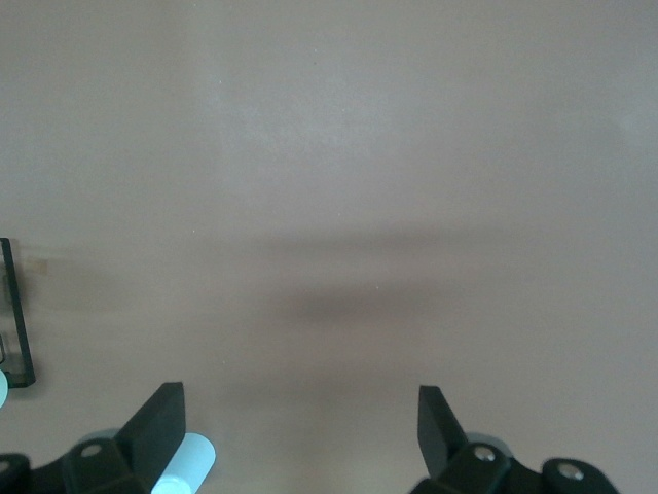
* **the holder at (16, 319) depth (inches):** 22.9
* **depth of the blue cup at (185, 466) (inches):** 21.2
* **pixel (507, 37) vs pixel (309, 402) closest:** pixel (507, 37)
